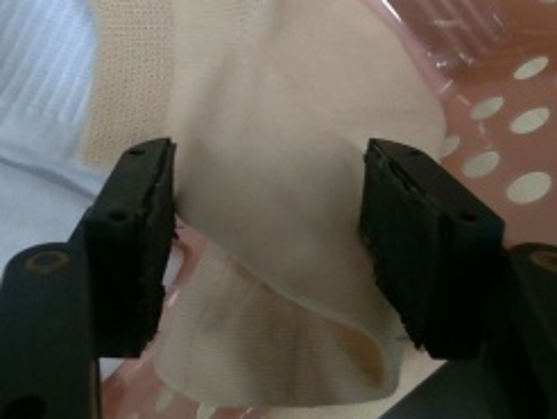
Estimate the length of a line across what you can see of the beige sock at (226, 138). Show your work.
Real size ≈ 8.9 cm
Edges: (89, 153), (441, 116)
Size in the image = √((441 − 89)² + (153 − 116)²) = 354 px
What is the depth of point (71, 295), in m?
0.061
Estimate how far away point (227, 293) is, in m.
0.102
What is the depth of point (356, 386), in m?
0.084
